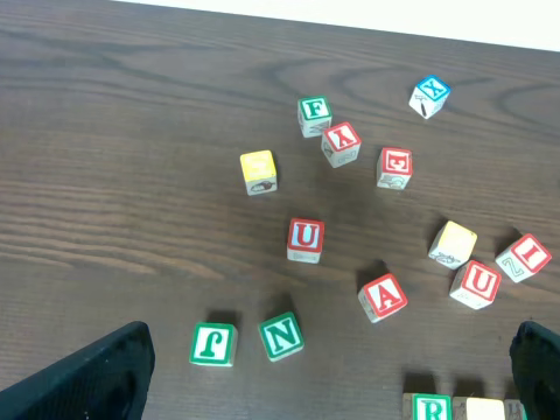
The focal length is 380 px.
Operator: Please work out how wide the baseball-face cube @ (341, 140) is.
Robot: around 3.7 centimetres
